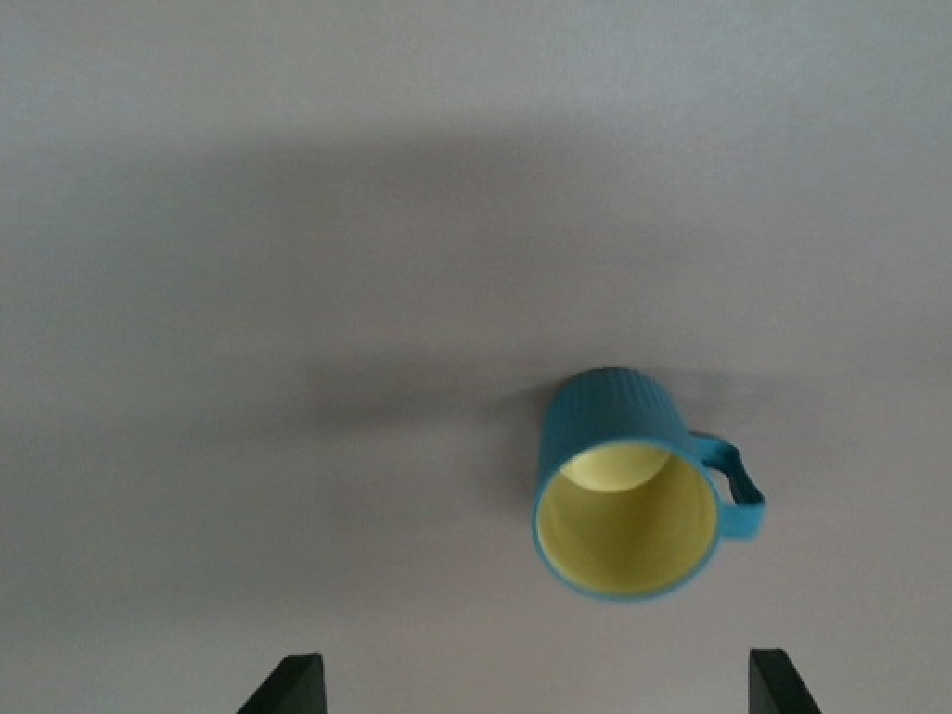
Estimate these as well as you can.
Measured at the fingertips, my distance to the cup @ 624,507 is 232mm.
